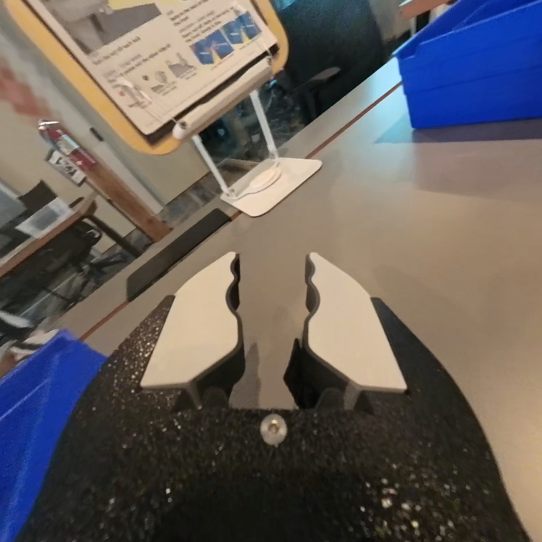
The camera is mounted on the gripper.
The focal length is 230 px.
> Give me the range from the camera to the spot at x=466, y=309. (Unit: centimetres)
16.4
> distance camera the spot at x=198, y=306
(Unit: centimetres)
8.7
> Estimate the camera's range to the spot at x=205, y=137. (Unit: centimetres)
352.4
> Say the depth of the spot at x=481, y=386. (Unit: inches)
5.3
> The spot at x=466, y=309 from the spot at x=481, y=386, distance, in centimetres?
5.2
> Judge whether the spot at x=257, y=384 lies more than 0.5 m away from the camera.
Nope.
